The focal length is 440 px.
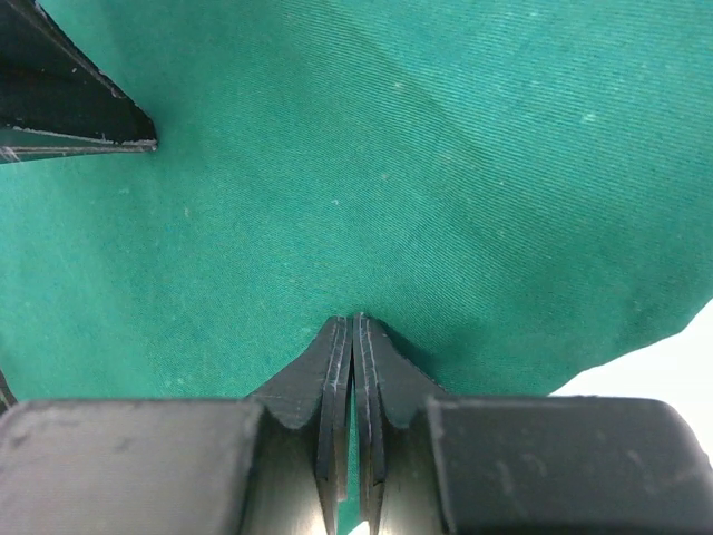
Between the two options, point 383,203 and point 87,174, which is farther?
point 87,174

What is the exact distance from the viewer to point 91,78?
0.164 m

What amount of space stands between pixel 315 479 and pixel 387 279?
9.1cm

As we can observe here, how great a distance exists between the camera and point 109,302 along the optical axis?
0.219m

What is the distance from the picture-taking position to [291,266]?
0.167 metres

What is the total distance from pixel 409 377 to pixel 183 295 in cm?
13.8

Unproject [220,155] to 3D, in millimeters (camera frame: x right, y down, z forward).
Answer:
(-54, -44, 175)

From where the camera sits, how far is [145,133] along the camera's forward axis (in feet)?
0.597

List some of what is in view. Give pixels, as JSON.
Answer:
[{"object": "cloth", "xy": [446, 167]}]

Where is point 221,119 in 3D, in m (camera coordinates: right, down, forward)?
(-0.053, -0.058, 0.174)

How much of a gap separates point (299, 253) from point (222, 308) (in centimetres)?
4.7

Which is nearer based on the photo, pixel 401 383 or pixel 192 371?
pixel 401 383

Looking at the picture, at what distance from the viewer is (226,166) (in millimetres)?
174

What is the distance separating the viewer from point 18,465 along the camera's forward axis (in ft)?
0.101

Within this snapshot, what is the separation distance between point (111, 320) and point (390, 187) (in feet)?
0.534

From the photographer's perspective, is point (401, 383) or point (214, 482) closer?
point (214, 482)

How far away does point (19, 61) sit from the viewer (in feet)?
0.468

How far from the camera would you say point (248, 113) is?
0.168 meters
